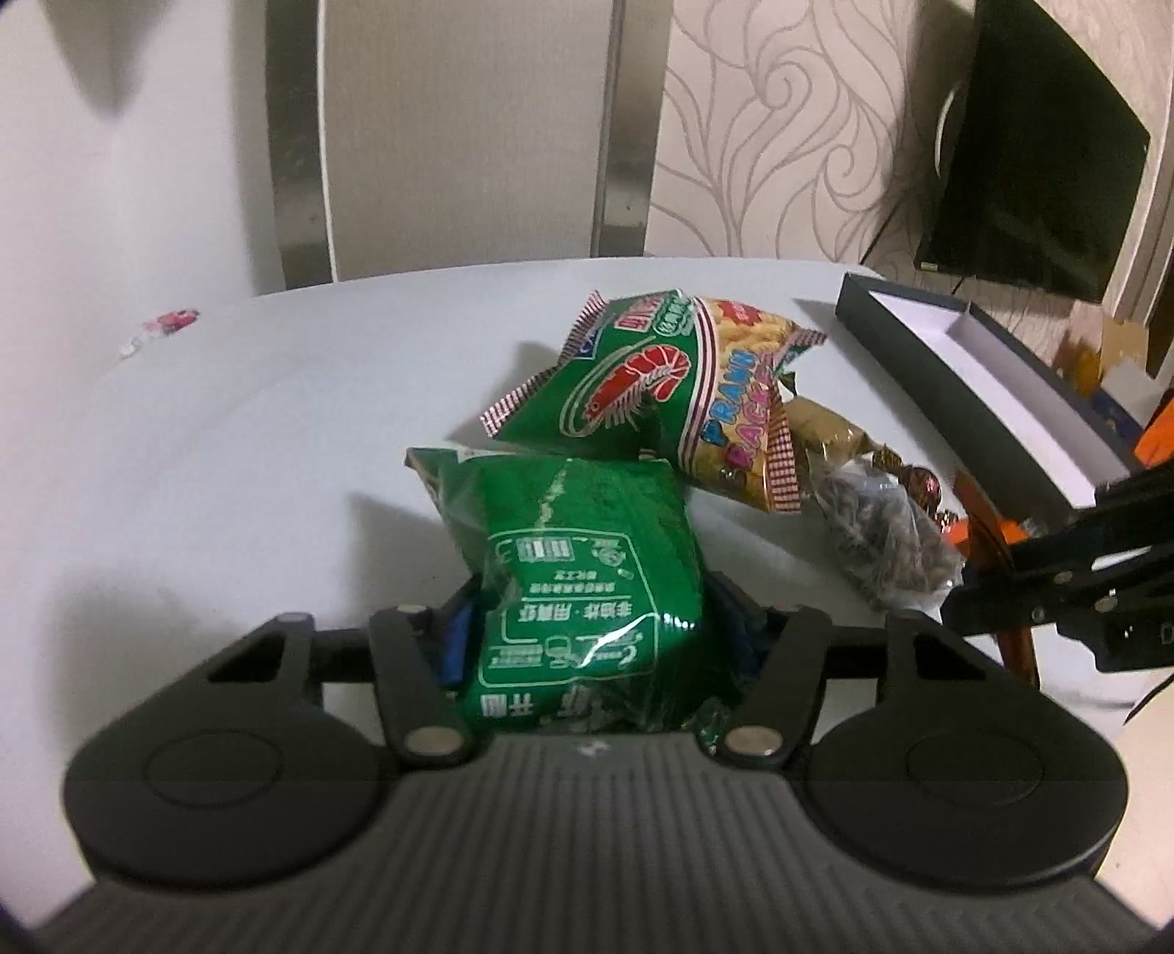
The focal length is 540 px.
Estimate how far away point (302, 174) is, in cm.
39.3
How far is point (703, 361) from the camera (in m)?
0.212
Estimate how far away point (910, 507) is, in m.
0.209
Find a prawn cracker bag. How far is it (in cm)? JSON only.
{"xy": [674, 376], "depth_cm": 21.1}
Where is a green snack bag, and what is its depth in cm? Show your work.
Pixel: (585, 555)
Edge pixels: (484, 602), (698, 554)
Size in the image = √((698 - 484)² + (602 - 554)²) = 219 px
True size ≈ 5.3 cm
Distance = focal length × true size / size in the image = 540 × 5.3 / 219 = 13.1 cm
